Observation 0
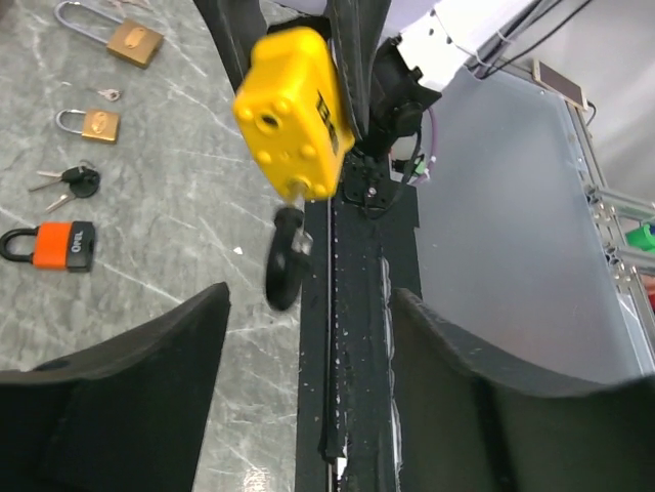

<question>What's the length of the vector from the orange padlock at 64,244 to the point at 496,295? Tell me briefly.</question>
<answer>The distance separating the orange padlock at 64,244 and the point at 496,295 is roughly 19.9 in.</answer>
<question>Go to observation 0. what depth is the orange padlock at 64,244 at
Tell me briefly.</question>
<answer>The range from the camera to the orange padlock at 64,244 is 13.8 in.</answer>
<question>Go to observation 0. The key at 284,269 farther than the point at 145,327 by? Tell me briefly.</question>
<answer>The depth of the key at 284,269 exceeds that of the point at 145,327 by 0.9 in.</answer>
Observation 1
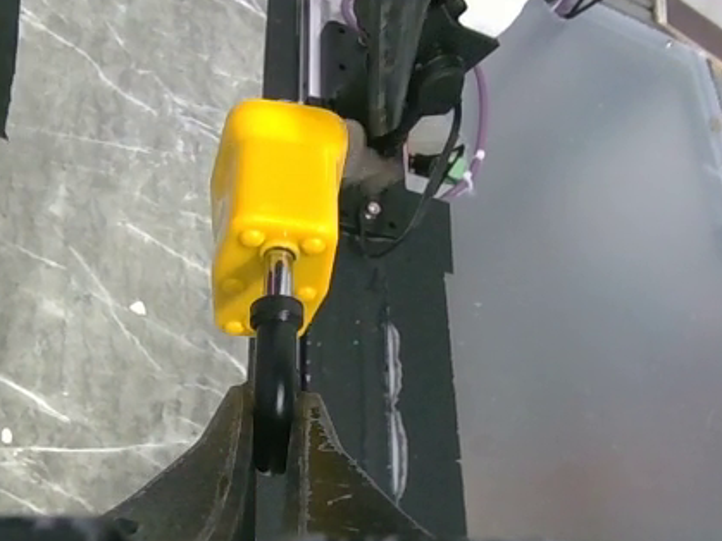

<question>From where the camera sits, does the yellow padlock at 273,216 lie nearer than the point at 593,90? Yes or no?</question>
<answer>yes</answer>
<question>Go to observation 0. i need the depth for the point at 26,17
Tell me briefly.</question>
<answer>The point at 26,17 is at a depth of 17.7 in.</answer>
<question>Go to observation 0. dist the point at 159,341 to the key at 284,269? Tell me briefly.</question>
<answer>From the point at 159,341 to the key at 284,269 it is 1.7 in.</answer>
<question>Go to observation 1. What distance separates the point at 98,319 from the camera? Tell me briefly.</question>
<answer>The point at 98,319 is at a depth of 15.5 in.</answer>
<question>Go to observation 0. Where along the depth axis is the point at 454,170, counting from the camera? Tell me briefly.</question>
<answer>From the lens, the point at 454,170 is about 24.1 in away.</answer>
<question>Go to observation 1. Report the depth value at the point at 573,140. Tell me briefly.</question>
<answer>The point at 573,140 has a depth from the camera of 27.0 in.</answer>
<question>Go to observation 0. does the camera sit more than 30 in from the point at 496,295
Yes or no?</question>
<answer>no</answer>
